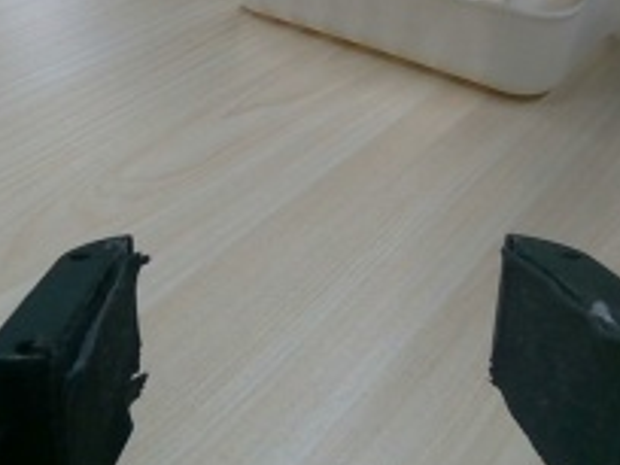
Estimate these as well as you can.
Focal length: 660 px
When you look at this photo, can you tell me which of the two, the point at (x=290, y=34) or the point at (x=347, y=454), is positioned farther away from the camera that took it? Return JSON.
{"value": "point at (x=290, y=34)"}

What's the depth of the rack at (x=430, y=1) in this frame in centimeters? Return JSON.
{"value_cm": 34.4}

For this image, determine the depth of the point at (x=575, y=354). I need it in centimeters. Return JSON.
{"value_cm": 8.1}

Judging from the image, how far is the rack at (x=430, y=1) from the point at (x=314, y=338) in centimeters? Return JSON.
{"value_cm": 20.2}

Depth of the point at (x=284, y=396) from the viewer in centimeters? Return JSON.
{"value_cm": 21.1}

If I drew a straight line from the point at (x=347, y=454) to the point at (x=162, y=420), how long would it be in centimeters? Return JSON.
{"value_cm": 5.8}

